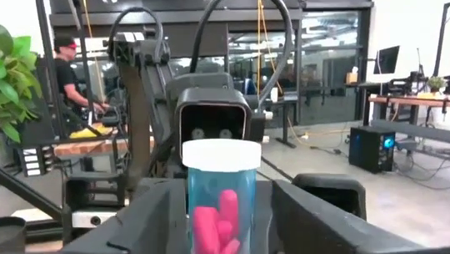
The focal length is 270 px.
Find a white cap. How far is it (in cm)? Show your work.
Pixel: (212, 154)
Opposite edges: (182, 155), (260, 155)
Size in pixels = 260 - 182 = 78 px
True size ≈ 2.7 cm
Distance = focal length * true size / size in pixels = 270 * 2.7 / 78 = 9.3 cm
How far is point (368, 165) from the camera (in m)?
3.12
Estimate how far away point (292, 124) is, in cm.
508.3
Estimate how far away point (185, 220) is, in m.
0.13
